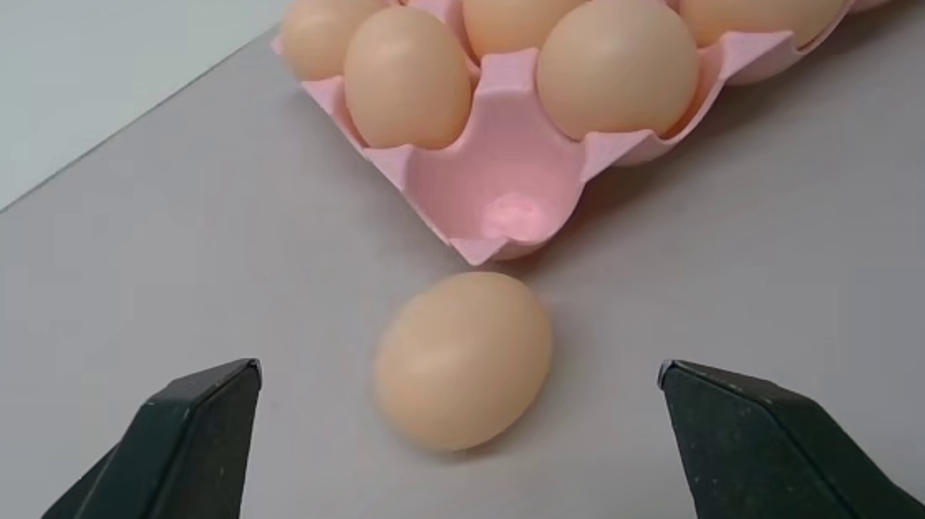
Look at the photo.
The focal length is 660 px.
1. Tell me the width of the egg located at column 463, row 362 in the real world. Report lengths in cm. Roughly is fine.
About 4 cm
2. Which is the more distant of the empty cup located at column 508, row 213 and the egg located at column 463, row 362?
The empty cup
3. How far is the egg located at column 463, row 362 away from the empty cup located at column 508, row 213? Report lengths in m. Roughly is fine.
About 0.07 m
